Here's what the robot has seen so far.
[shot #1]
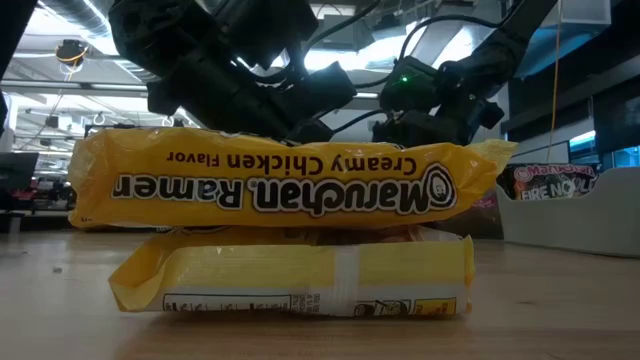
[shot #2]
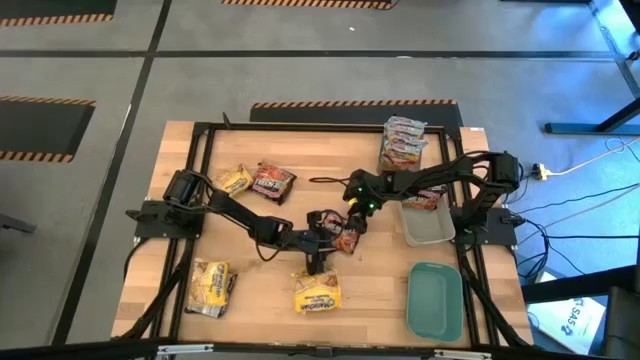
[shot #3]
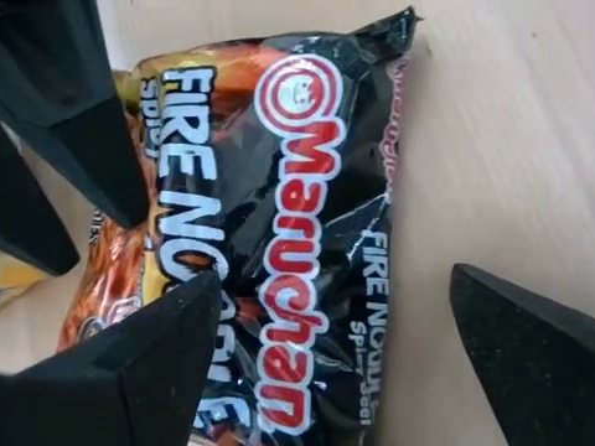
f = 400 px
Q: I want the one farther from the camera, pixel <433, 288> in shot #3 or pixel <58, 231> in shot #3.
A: pixel <58, 231> in shot #3
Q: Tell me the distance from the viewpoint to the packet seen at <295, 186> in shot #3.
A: roughly 9.9 centimeters
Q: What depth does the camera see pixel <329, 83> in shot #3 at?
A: roughly 9.8 centimeters
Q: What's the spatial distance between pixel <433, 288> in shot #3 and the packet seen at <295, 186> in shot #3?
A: roughly 4.9 centimeters
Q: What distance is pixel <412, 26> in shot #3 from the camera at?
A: roughly 10.7 centimeters
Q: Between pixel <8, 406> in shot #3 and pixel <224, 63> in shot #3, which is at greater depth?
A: pixel <224, 63> in shot #3
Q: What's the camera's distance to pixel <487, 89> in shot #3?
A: roughly 11.1 centimeters
